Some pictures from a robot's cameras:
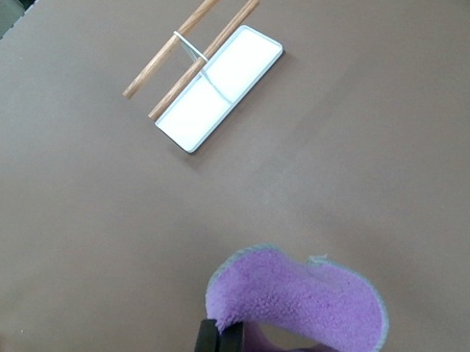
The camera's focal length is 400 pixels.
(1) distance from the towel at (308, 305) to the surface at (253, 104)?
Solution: The direct distance between the towel at (308, 305) and the surface at (253, 104) works out to 542 millimeters.
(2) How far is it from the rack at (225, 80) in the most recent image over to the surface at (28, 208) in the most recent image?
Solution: The segment joining the rack at (225, 80) in the most recent image and the surface at (28, 208) in the most recent image has a length of 441 millimeters.
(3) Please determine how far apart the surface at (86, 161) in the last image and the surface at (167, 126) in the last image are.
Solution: Measured point to point, the surface at (86, 161) in the last image and the surface at (167, 126) in the last image are 174 millimeters apart.
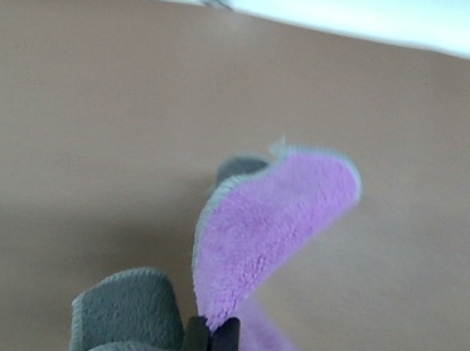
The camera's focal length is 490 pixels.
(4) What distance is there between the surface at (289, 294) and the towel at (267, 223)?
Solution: The segment joining the surface at (289, 294) and the towel at (267, 223) has a length of 218 millimeters.
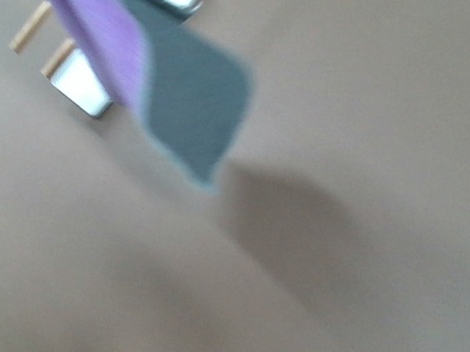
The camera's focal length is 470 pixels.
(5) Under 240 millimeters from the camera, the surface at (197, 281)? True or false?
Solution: false
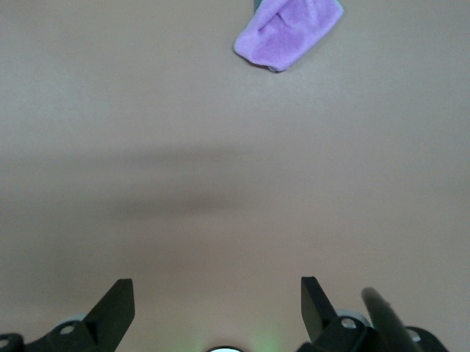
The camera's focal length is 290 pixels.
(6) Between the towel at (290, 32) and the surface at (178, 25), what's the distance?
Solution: A string stretched from the towel at (290, 32) to the surface at (178, 25) would measure 206 millimeters.
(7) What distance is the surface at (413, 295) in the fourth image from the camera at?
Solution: The distance from the camera to the surface at (413, 295) in the fourth image is 625 millimeters.
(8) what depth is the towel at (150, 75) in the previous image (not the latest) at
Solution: Looking through the camera, the towel at (150, 75) in the previous image (not the latest) is about 301 millimeters away.
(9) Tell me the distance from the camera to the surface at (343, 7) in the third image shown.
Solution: The range from the camera to the surface at (343, 7) in the third image shown is 618 millimeters.
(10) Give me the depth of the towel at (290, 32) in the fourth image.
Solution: The scene depth at the towel at (290, 32) in the fourth image is 513 millimeters.
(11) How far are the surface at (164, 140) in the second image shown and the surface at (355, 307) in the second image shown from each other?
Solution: The surface at (164, 140) in the second image shown and the surface at (355, 307) in the second image shown sit about 200 millimeters from each other.
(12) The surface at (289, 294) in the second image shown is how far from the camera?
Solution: The surface at (289, 294) in the second image shown has a depth from the camera of 377 millimeters.
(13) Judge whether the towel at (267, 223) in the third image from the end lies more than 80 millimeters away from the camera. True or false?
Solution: true
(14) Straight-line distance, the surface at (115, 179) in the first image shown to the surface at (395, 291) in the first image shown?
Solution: The distance separating the surface at (115, 179) in the first image shown and the surface at (395, 291) in the first image shown is roughly 490 millimeters.
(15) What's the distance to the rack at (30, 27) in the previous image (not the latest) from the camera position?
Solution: The distance from the camera to the rack at (30, 27) in the previous image (not the latest) is 566 millimeters.
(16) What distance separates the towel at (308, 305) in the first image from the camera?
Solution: The range from the camera to the towel at (308, 305) in the first image is 157 millimeters.
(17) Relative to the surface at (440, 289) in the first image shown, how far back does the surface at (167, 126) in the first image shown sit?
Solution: How much farther the surface at (167, 126) in the first image shown is than the surface at (440, 289) in the first image shown from the camera: 249 millimeters.
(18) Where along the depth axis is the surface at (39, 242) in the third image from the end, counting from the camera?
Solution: Seen from the camera, the surface at (39, 242) in the third image from the end lies at a depth of 374 millimeters.
